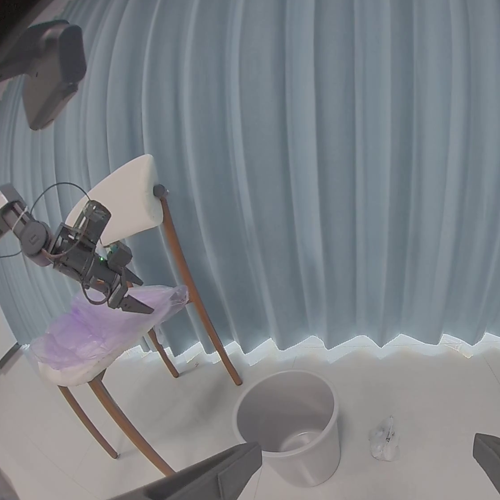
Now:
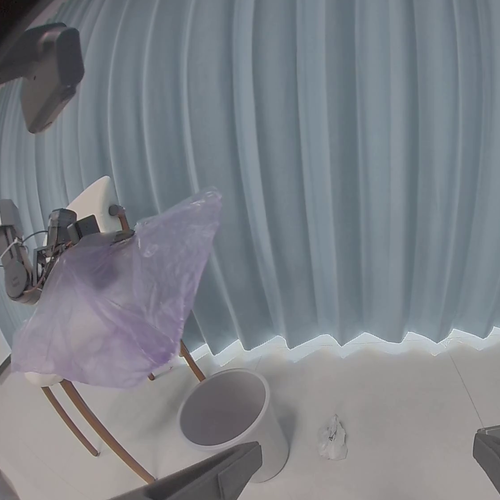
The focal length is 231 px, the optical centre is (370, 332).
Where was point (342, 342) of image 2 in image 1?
[380, 343]
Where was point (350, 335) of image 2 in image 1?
[389, 336]
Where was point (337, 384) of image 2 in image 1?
[380, 385]
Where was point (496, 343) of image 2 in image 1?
out of view
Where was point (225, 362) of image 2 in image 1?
[255, 361]
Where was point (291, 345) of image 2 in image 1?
[329, 345]
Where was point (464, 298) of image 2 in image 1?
[499, 304]
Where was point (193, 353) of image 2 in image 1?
[226, 350]
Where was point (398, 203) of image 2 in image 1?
[451, 210]
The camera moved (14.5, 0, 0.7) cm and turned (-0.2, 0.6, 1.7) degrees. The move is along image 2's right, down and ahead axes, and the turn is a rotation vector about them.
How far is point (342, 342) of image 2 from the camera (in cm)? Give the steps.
Match in image 1: (380, 343)
Lens distortion: small
With the camera's turn undone = (380, 343) rotated by (0.2, -0.6, -1.7) degrees = (378, 342)
Shift in x = 378 - 342 = 36 px
Pixels from centre = 378 - 370 = 8 px
Depth = (focal length * move right - pixels from centre * move ahead) / shift = (231 * 14.5 - 8 * 0.7) / 36 = (3349.5 - 5.6) / 36 = 3343.9 / 36 = 92.9 cm
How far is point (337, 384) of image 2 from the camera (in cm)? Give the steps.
Match in image 1: (380, 385)
Lens distortion: small
With the camera's turn undone = (380, 385) rotated by (0.2, -0.6, -1.7) degrees = (379, 384)
Shift in x = 379 - 337 = 42 px
Pixels from centre = 379 - 370 = 9 px
Depth = (focal length * move right - pixels from centre * move ahead) / shift = (231 * 14.5 - 9 * 0.7) / 42 = (3349.5 - 6.3) / 42 = 3343.2 / 42 = 79.6 cm
